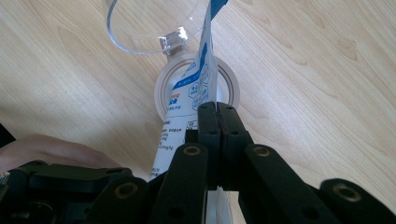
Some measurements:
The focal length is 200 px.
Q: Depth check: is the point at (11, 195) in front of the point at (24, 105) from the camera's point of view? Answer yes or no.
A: Yes
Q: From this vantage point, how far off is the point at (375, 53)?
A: It's 12 inches away.
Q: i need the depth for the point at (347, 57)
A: Looks like 12 inches.
